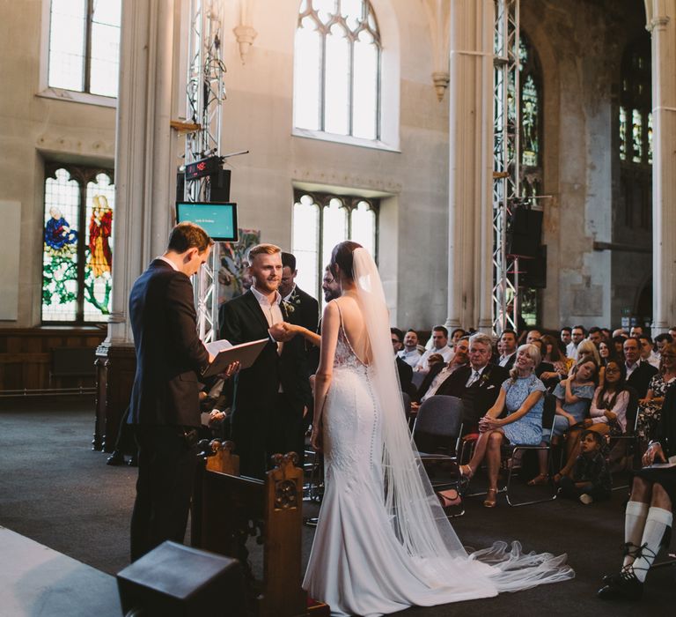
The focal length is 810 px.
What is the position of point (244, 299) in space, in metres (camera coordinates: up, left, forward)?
(0.06, 0.57, 4.98)

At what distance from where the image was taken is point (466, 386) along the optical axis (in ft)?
24.8

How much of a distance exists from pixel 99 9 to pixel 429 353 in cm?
953

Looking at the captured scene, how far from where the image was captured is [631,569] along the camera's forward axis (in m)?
4.17

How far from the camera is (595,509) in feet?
20.7

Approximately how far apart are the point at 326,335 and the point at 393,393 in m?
0.52

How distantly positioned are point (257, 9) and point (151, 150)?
7753 mm

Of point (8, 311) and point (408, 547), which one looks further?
point (8, 311)

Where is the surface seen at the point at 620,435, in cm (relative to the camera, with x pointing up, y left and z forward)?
(-112, -249, 716)

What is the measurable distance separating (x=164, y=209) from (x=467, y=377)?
381 centimetres

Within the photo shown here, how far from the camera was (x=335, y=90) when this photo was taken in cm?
1730

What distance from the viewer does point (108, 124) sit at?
47.9ft

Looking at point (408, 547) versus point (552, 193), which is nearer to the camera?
point (408, 547)

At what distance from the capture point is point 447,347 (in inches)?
420

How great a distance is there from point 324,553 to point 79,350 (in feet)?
37.2

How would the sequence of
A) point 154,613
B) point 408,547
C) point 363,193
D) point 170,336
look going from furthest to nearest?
point 363,193
point 408,547
point 170,336
point 154,613

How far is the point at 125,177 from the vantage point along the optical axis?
8.86 meters

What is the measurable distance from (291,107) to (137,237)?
8.06 m

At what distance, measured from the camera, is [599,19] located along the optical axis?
20719 millimetres

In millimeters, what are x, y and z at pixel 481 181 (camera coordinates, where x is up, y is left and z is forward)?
(1856, -2100, 11875)

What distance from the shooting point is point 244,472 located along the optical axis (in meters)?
4.84

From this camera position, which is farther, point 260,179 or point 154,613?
point 260,179

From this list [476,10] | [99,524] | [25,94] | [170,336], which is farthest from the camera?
[25,94]
